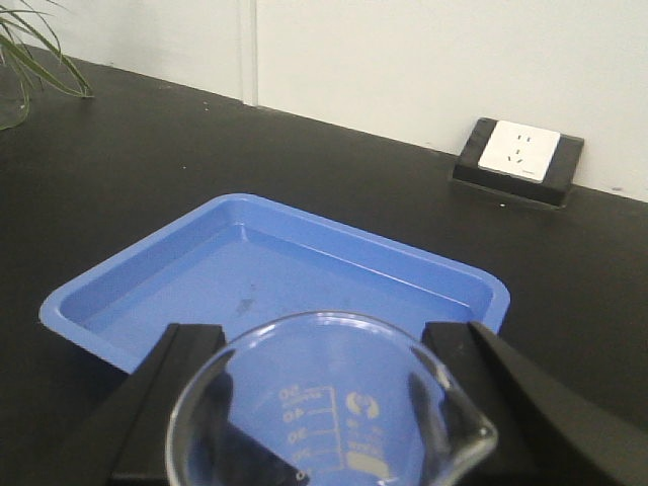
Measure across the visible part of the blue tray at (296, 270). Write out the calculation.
Actual size ≈ 34.2 cm
Endpoints: (47, 298), (436, 255)
Size in pixels = sqrt((436 - 47)^2 + (298 - 255)^2) = 391 px
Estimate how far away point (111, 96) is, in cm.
94.8
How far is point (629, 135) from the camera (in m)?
0.66
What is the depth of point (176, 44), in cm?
99.9
